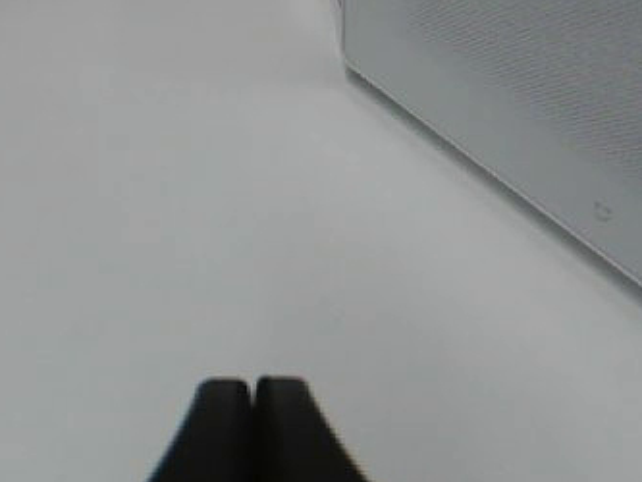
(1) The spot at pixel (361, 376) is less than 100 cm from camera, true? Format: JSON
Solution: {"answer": true}
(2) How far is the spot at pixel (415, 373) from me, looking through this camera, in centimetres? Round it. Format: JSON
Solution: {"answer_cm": 41}
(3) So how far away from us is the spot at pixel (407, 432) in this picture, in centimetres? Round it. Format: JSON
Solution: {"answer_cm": 39}
